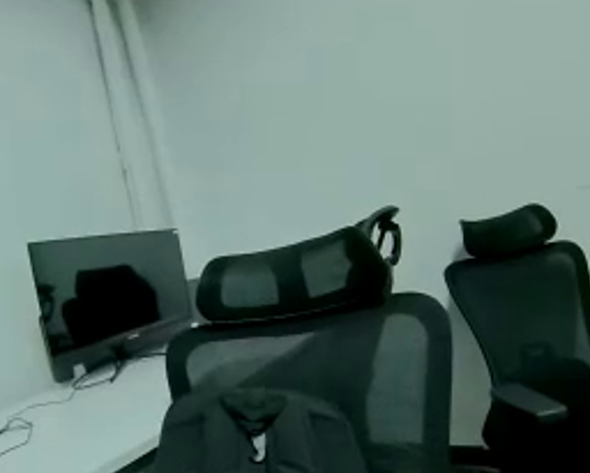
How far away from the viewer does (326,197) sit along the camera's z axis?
165.8cm

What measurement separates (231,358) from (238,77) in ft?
5.063

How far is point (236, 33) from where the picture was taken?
5.864 feet

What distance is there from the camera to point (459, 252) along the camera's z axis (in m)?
1.499

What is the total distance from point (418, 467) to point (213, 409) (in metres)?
0.374

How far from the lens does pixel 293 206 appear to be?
1.694 m

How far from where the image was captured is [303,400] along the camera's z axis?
0.554 m

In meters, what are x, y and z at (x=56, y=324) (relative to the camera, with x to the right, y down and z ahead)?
(-0.724, 0.258, 0.877)

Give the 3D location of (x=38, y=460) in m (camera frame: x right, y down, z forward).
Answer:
(-0.456, 0.420, 0.439)

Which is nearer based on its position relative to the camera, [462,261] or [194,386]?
[194,386]

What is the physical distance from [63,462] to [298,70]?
1.792 metres

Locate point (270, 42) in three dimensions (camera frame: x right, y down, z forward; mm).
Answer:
(-69, -971, 1739)

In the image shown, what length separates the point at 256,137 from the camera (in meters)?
1.742

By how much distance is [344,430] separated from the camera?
1.669 ft

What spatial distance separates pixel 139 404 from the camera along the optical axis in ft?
2.372

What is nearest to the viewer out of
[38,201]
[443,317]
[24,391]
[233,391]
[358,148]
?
[233,391]

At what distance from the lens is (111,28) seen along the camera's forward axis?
1759 mm

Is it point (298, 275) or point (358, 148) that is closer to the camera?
point (298, 275)

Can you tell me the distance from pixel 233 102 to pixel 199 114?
0.649ft

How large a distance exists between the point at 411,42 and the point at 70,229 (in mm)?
1678

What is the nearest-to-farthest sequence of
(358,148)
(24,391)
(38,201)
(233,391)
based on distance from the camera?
(233,391)
(24,391)
(38,201)
(358,148)

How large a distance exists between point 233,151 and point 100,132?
676mm

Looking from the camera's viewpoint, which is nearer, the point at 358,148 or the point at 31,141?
the point at 31,141
